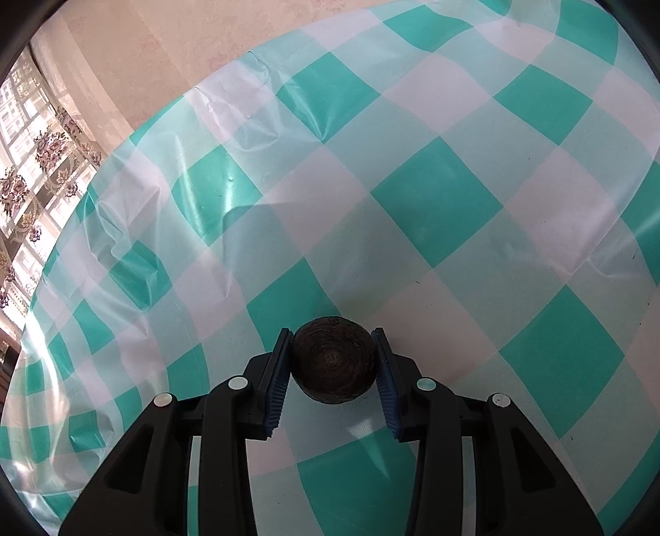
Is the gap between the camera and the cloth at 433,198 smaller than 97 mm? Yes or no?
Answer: no
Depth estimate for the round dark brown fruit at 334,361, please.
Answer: 97 mm or so.
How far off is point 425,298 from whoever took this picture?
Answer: Close to 126 mm.
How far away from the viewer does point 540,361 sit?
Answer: Roughly 81 mm from the viewpoint.
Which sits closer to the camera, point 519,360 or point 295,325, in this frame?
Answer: Point 519,360 is closest.
